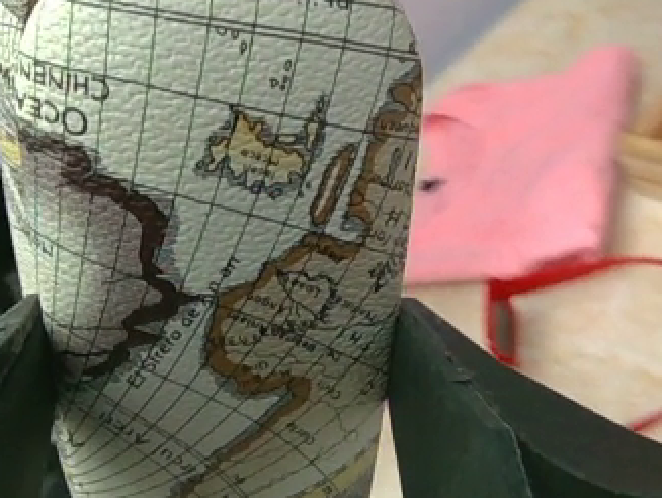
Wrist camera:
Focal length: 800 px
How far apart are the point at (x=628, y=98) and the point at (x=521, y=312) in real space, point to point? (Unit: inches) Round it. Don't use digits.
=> Eight inches.
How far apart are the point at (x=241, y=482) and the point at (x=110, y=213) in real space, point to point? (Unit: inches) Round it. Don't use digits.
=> Two inches.
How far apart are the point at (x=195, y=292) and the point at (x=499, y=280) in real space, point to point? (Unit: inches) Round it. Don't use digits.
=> Nineteen inches.
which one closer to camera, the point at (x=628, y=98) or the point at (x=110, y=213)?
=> The point at (x=110, y=213).
